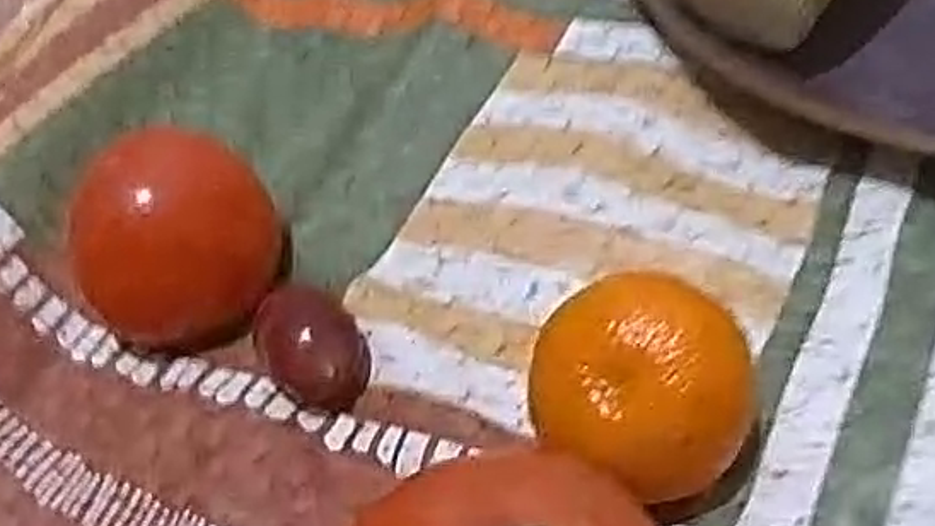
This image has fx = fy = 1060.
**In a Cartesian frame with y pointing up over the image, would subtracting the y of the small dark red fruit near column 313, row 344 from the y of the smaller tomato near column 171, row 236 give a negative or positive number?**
positive

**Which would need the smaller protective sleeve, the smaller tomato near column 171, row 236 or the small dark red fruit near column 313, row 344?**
the small dark red fruit

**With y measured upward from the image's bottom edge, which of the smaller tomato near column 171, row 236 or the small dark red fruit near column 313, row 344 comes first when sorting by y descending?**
the smaller tomato

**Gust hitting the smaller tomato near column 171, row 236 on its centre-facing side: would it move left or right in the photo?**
left

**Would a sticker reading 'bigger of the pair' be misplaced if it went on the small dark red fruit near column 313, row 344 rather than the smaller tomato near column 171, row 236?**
yes

